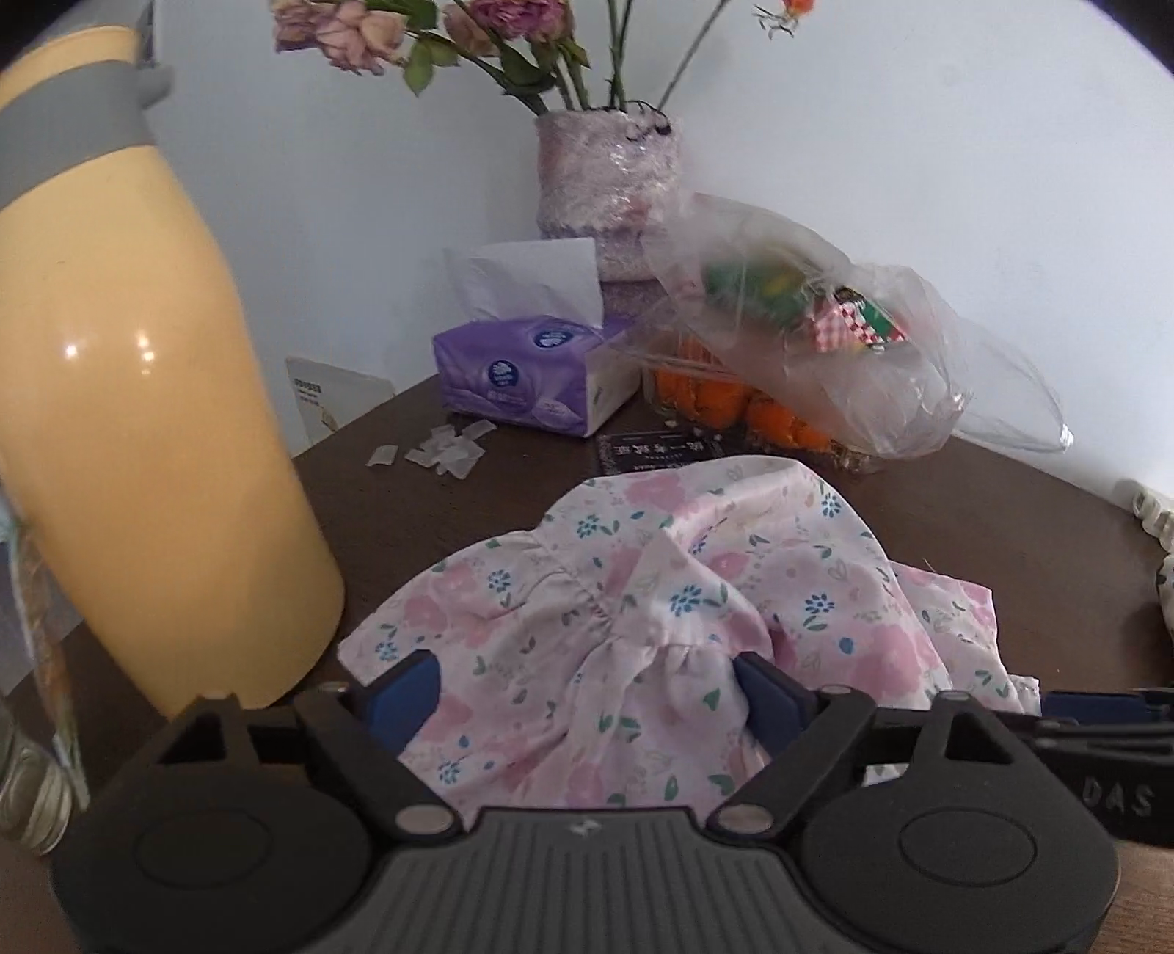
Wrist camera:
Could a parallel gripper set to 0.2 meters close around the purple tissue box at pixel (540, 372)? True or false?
True.
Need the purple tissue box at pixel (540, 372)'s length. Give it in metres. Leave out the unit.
0.161
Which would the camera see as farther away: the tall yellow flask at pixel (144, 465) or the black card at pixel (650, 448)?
black card
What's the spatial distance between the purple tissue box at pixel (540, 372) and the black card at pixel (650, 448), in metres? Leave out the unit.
0.096
